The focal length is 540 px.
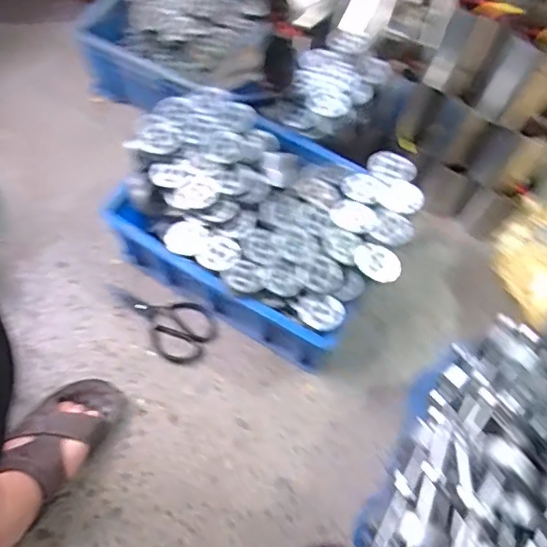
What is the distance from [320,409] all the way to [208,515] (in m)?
0.224

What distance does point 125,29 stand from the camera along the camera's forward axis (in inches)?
40.00

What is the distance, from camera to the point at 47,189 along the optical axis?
100.2 centimetres

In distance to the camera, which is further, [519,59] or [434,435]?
[519,59]

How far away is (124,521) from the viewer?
76.3cm

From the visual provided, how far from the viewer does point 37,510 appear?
693mm

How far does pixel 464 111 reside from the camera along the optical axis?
83.1 centimetres

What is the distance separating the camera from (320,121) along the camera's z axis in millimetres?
876

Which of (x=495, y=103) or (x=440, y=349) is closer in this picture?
(x=495, y=103)

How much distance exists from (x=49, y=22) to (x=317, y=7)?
611mm

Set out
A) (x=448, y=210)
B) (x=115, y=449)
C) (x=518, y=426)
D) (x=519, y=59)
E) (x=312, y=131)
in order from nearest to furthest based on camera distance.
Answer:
(x=518, y=426)
(x=519, y=59)
(x=115, y=449)
(x=312, y=131)
(x=448, y=210)

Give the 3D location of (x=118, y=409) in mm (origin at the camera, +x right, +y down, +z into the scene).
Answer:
(-235, 204, 818)

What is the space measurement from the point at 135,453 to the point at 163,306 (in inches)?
9.19

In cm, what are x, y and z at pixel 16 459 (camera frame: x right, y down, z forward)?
(-34.4, 24.9, 72.6)

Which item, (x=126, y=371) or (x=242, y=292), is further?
(x=126, y=371)

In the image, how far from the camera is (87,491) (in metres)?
0.777

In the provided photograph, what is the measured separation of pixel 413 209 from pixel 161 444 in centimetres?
50.7

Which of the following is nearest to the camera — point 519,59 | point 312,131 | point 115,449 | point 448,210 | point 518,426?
point 518,426

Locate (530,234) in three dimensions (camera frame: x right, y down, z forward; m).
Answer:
(0.406, -0.061, 0.862)

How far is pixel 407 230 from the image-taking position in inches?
30.76

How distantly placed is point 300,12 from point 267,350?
1.988ft

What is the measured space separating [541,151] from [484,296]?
271 mm

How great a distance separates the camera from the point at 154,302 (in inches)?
35.48
